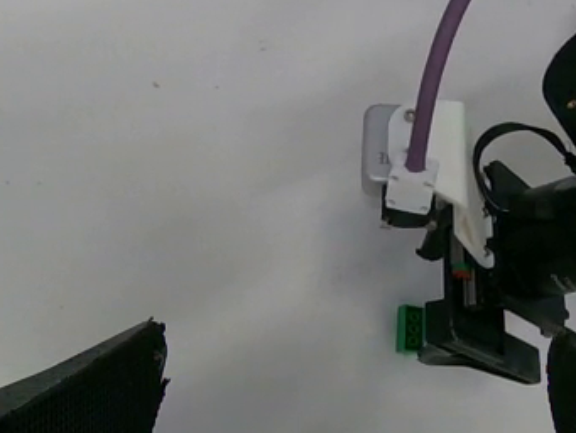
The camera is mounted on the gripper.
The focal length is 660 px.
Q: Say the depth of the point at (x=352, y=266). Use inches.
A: 17.4 in.
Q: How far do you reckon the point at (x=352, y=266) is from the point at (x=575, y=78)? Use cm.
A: 22.9 cm.
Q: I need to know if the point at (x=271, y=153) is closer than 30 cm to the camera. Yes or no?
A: No.
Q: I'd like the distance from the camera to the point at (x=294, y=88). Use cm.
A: 47.2 cm.
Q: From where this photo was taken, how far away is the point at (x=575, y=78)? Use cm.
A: 24.0 cm.
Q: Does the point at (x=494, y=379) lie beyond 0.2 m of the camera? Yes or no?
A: Yes.
